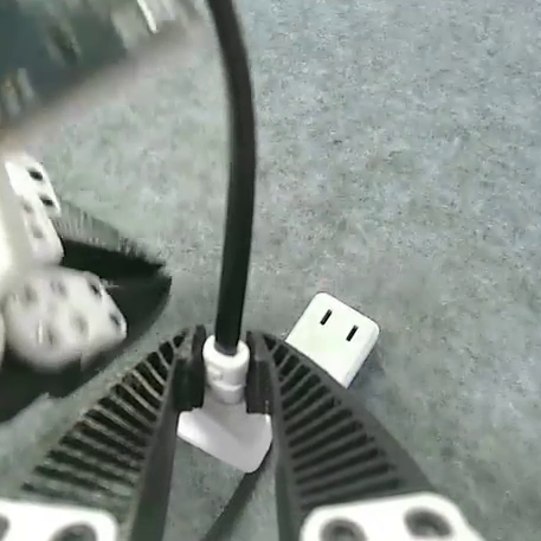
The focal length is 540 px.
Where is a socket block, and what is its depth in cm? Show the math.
Position in the image: (333, 335)
Edges: (302, 315), (366, 358)
Apparent span = √((366 − 302)² + (358 − 315)²) = 77 px
Actual span ≈ 3.2 cm
Depth = focal length × actual span ÷ apparent span = 540 × 3.2 ÷ 77 = 22.4 cm
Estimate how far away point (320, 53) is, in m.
0.359
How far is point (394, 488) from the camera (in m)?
0.081
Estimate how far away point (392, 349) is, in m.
0.245
